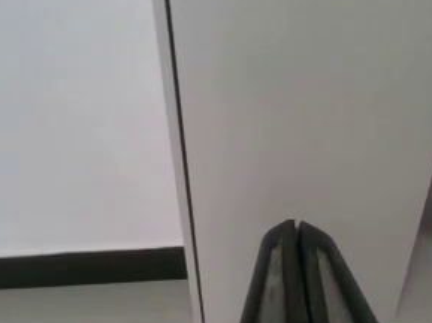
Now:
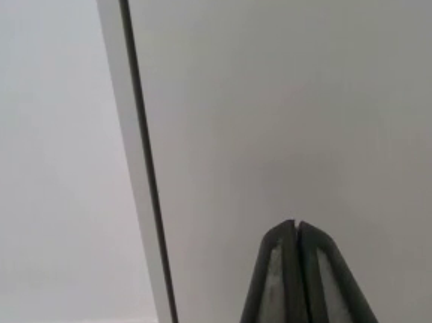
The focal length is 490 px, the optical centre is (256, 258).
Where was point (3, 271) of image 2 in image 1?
[43, 195]
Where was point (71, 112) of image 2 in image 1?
[106, 55]
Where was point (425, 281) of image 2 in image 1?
[369, 146]
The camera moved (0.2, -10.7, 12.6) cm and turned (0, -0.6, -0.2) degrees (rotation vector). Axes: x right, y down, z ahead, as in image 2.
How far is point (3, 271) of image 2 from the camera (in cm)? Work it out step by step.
Match in image 1: (43, 195)
Lens distortion: small
Corrected for the turn = (43, 195) rotated by (0, 0.6, 0.2) degrees = (49, 195)
Disparity in y = 195 - 271 = -76 px
Pixels from centre = 195 - 258 = -63 px
Depth = (focal length × move down - pixels from centre × move ahead) / disparity = (490 × (-10.7) - (-63) × 12.6) / (-76) = (-5243 - (-793.8)) / (-76) = -4449.2 / (-76) = 58.5 cm
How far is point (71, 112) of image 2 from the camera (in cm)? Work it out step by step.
Match in image 1: (106, 55)
Lens distortion: small
Corrected for the turn = (106, 55) rotated by (0, 0.6, 0.2) degrees = (112, 55)
Disparity in y = 55 - 112 = -57 px
Pixels from centre = 55 - 258 = -203 px
Depth = (focal length × move down - pixels from centre × move ahead) / disparity = (490 × (-10.7) - (-203) × 12.6) / (-57) = (-5243 - (-2557.8)) / (-57) = -2685.2 / (-57) = 47.1 cm
